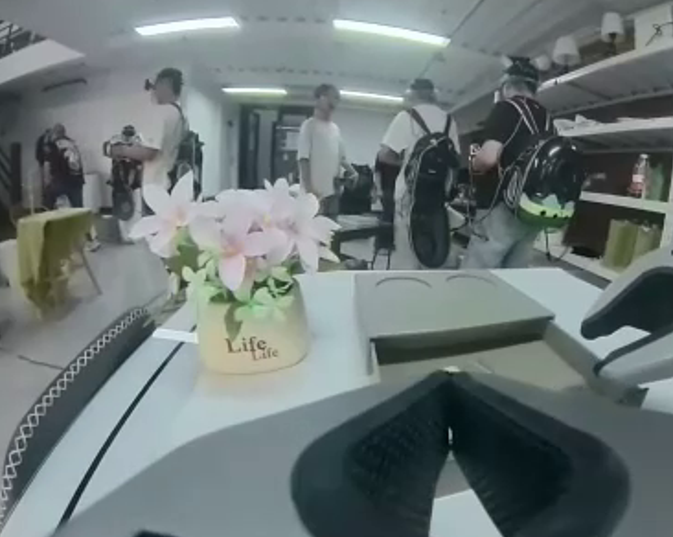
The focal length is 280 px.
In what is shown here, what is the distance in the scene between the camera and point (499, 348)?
0.291 metres

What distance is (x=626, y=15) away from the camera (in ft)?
2.656

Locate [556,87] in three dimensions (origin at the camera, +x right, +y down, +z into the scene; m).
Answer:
(1.511, -1.360, 1.334)

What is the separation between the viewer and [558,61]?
127.3 centimetres

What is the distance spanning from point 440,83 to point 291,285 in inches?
216.83

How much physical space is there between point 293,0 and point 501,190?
3144mm

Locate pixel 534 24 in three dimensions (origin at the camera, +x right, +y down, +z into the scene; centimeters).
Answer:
(188.4, -267.1, 178.6)

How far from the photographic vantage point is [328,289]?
50.9 cm

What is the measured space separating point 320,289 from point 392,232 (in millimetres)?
1523

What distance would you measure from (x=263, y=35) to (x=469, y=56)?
2.913 meters

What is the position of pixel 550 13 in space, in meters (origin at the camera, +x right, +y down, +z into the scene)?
(1.874, -2.575, 1.504)

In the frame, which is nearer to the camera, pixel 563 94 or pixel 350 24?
pixel 563 94

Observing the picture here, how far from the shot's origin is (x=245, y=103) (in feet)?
18.272

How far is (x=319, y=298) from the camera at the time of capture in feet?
1.557

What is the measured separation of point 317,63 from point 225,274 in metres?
5.184

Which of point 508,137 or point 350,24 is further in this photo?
point 350,24

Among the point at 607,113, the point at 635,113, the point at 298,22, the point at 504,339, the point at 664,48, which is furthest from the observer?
the point at 298,22

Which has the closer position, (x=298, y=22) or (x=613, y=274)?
(x=613, y=274)

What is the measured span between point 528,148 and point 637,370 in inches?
48.11

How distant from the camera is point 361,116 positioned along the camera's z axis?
4.956 metres

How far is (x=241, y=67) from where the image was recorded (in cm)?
440.3

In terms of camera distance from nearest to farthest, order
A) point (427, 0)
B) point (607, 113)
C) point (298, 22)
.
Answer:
point (607, 113)
point (427, 0)
point (298, 22)

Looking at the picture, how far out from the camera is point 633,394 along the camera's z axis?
14.3cm
